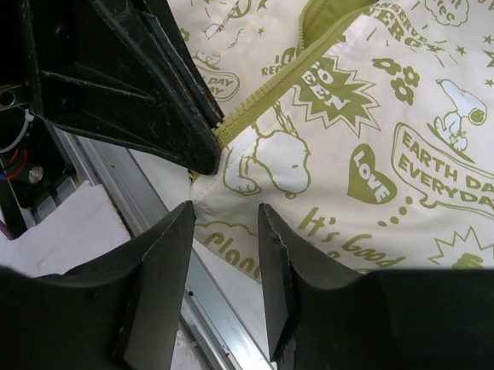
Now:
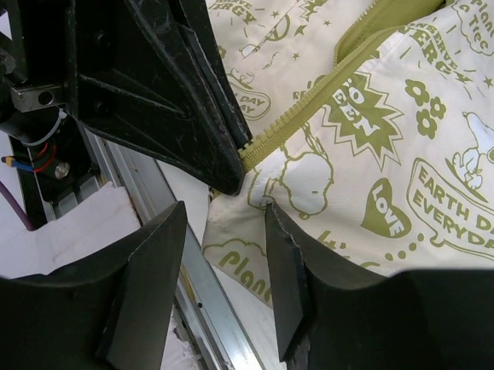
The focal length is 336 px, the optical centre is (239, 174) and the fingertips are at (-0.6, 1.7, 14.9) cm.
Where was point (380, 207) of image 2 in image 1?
[363, 173]
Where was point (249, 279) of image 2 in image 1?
[235, 256]
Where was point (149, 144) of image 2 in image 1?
[122, 135]
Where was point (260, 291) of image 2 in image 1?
[249, 269]
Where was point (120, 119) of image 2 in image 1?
[89, 114]
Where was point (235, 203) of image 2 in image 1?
[214, 183]
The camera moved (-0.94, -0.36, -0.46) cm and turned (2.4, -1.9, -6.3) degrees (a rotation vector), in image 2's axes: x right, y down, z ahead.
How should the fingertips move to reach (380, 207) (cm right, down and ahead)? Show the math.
In image 1: (363, 173)
Lens distortion: small
Corrected for the turn = (363, 173) rotated by (-2.4, 1.9, 6.3) degrees = (375, 202)
Shift in x = 375 − 380 = -5 px, too small to triangulate
Depth by eye ≈ 15.2 cm
Right of the camera = (x − centre x) × depth ÷ focal length = (380 − 239) × 15.2 ÷ 336 = 6.4 cm
Down from the camera = (y − centre y) × depth ÷ focal length = (207 − 174) × 15.2 ÷ 336 = 1.5 cm
Offset = (right, down, depth) − fingertips = (6.4, 1.5, 15.2) − (-0.6, 1.7, 14.9) = (7.0, -0.2, 0.3) cm
Between the fingers? no
